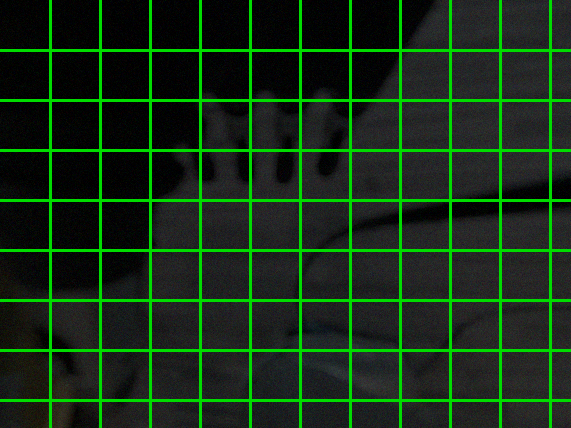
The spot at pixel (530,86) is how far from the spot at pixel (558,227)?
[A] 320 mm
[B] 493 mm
A

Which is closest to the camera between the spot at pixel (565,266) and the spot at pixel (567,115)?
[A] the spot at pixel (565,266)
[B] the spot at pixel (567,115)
A

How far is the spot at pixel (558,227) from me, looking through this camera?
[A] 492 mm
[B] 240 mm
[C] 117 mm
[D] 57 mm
A

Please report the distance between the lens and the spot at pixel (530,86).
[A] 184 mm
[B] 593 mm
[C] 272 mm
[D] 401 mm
B

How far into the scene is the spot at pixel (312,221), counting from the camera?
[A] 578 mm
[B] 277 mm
A

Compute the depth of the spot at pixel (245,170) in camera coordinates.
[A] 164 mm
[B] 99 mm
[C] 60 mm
A

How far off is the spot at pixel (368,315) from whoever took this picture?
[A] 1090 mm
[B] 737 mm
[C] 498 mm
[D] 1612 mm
C

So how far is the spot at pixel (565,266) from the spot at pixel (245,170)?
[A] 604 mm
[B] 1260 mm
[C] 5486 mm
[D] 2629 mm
A

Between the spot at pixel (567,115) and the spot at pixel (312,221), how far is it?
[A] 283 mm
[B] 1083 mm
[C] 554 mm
C

